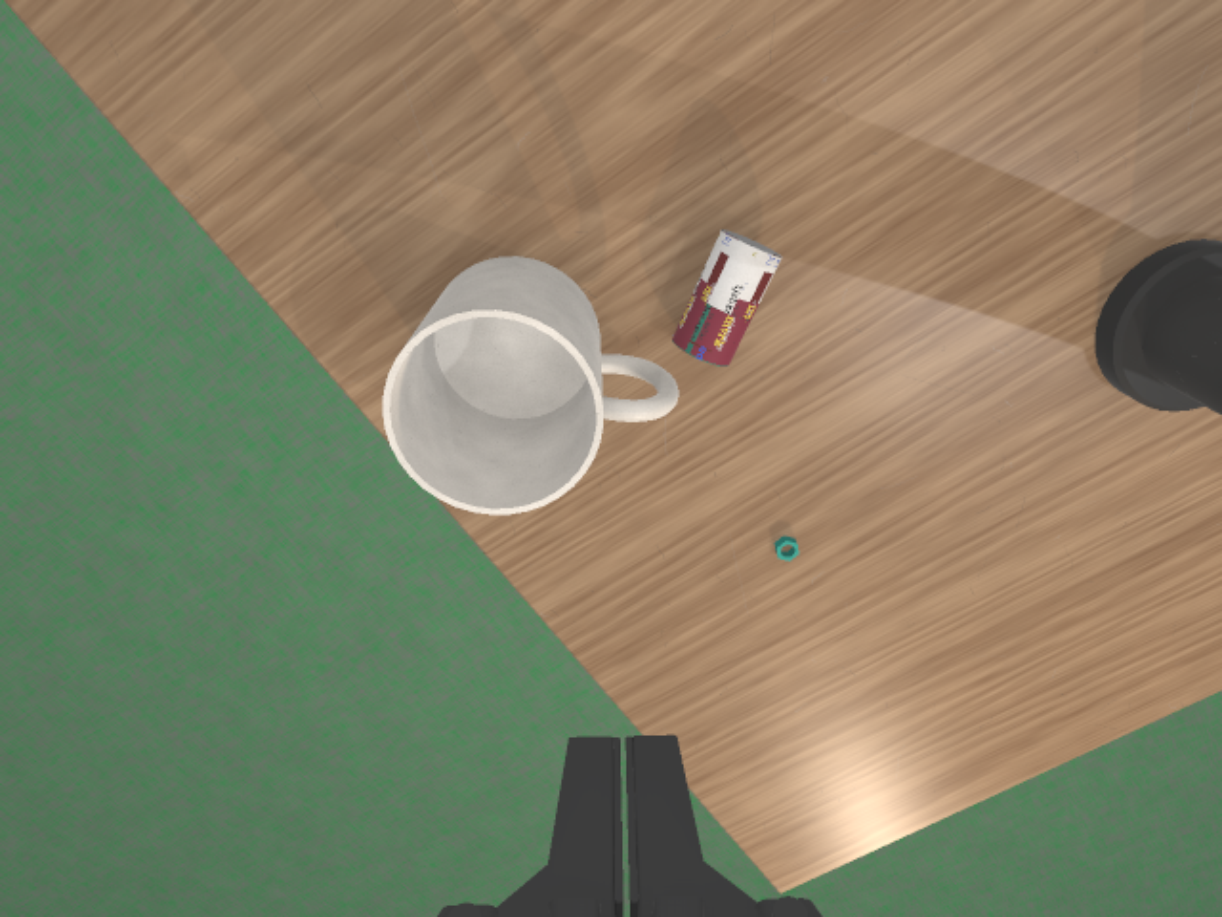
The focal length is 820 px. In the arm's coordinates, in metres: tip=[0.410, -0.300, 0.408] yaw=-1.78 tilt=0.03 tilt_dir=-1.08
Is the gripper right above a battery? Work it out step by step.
Battery: pixel (726, 298)
Going straight down, the gripper lands at: (600, 310)
Offset right in the image ≈ 0.062 m
Offset up in the image ≈ 0.012 m
Image right, in the arm's axes = (cos(yaw), sin(yaw)) = (cos(-1.78), sin(-1.78)) = (-0.208, -0.978)
Image up, in the arm's axes = (-sin(yaw), cos(yaw)) = (0.978, -0.208)
Move = offset right × image right + offset up × image up = 0.062 × (-0.208, -0.978) + 0.012 × (0.978, -0.208) = (-0.001, -0.063) m
New position = tip + move = (0.410, -0.300) + (-0.001, -0.063) = (0.409, -0.363) m
Distance to move = √((-0.001)² + (-0.063)²) = 0.063 m
Lined up (within 0.02 m)? 0.063 ≥ 0.02, so no
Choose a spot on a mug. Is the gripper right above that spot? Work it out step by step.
Mug: pixel (508, 388)
Going straight down, the gripper lands at: (600, 310)
Offset right in the image ≈ -0.052 m
Offset up in the image ≈ -0.041 m
Image right, in the arm's axes = (cos(yaw), sin(yaw)) = (cos(-1.78), sin(-1.78)) = (-0.208, -0.978)
Image up, in the arm's axes = (-sin(yaw), cos(yaw)) = (0.978, -0.208)
Move = offset right × image right + offset up × image up = -0.052 × (-0.208, -0.978) + (-0.041) × (0.978, -0.208) = (-0.029, 0.059) m
New position = tip + move = (0.410, -0.300) + (-0.029, 0.059) = (0.381, -0.241) m
Distance to move = √((-0.029)² + 0.059²) = 0.066 m
Lined up (within 0.02 m)? 0.066 ≥ 0.02, so no
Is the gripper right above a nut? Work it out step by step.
Nut: pixel (789, 553)
Going straight down, the gripper lands at: (600, 310)
Offset right in the image ≈ 0.110 m
Offset up in the image ≈ -0.152 m
Image right, in the arm's axes = (cos(yaw), sin(yaw)) = (cos(-1.78), sin(-1.78)) = (-0.208, -0.978)
Image up, in the arm's axes = (-sin(yaw), cos(yaw)) = (0.978, -0.208)
Move = offset right × image right + offset up × image up = 0.110 × (-0.208, -0.978) + (-0.152) × (0.978, -0.208) = (-0.172, -0.076) m
New position = tip + move = (0.410, -0.300) + (-0.172, -0.076) = (0.238, -0.376) m
Distance to move = √((-0.172)² + (-0.076)²) = 0.188 m
Lined up (within 0.02 m)? 0.188 ≥ 0.02, so no
